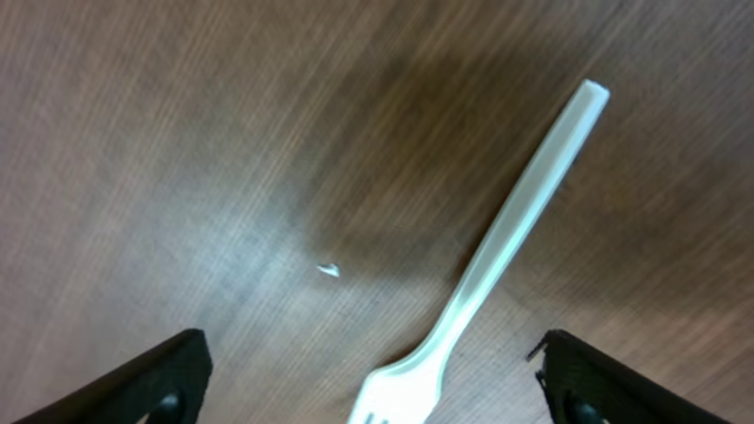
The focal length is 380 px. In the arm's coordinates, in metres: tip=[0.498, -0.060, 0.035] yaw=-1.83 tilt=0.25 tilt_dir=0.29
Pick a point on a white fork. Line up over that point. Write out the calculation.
White fork: pixel (398, 396)
Where the gripper would land: (393, 273)
Error right in the image: about 0.003 m
Error up in the image: about -0.052 m
Image right, in the arm's axes = (cos(yaw), sin(yaw)) = (cos(-1.83), sin(-1.83)) = (-0.256, -0.967)
Image up, in the arm's axes = (-sin(yaw), cos(yaw)) = (0.967, -0.256)
Move = error right * image right + error up * image up = 0.003 * (-0.256, -0.967) + (-0.052) * (0.967, -0.256) = (-0.051, 0.010) m
Goal = tip + move = (0.498, -0.060) + (-0.051, 0.010) = (0.447, -0.050) m
Length of the move = sqrt((-0.051)^2 + 0.010^2) = 0.052 m
Lined up to begin with (within 0.02 m)? 0.052 >= 0.02, so no
